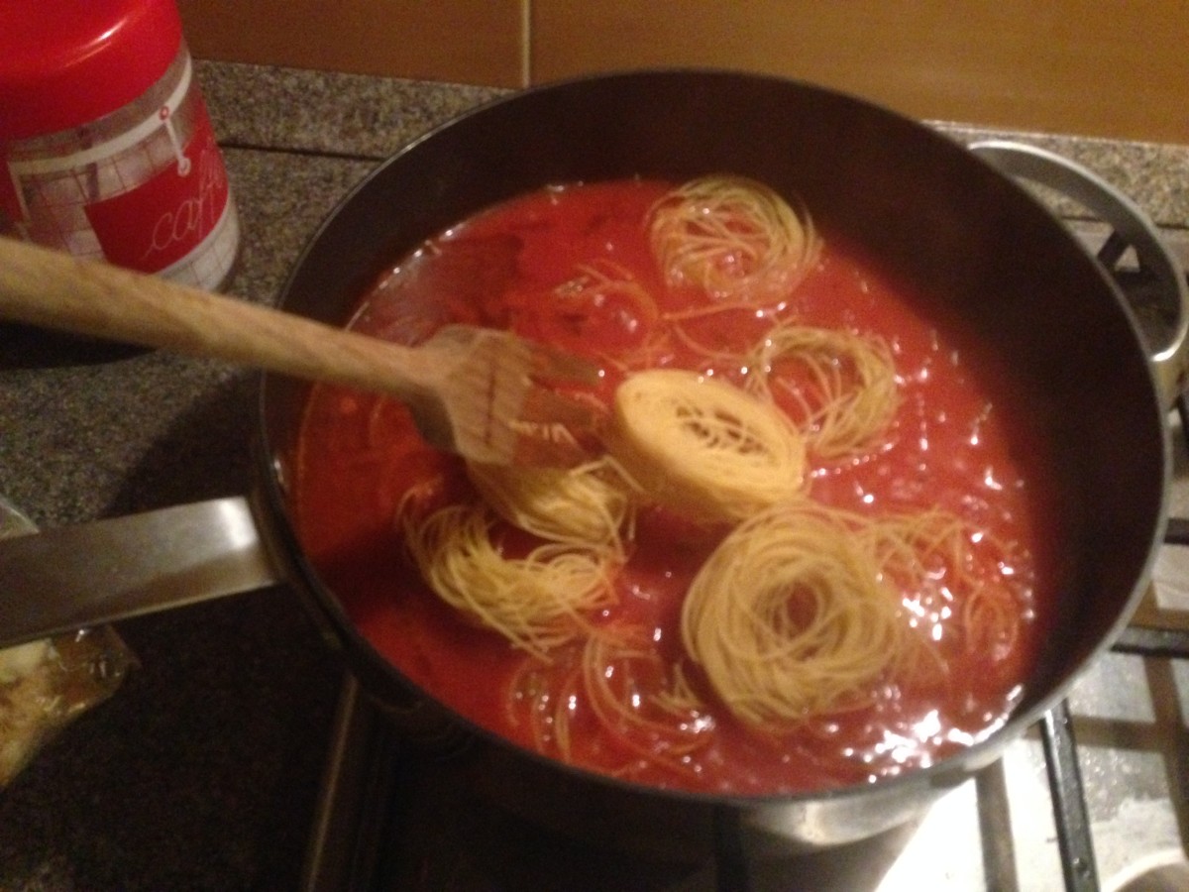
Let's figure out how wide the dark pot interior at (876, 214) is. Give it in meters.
I'd say 0.253 meters.

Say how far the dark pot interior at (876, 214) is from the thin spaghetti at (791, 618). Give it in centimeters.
Around 14.1 centimeters.

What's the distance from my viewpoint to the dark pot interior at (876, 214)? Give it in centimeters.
54.8 centimeters from the camera.

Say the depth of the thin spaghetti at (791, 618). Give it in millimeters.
491 millimeters.

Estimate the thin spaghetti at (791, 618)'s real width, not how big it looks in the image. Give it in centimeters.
6.1 centimeters wide.

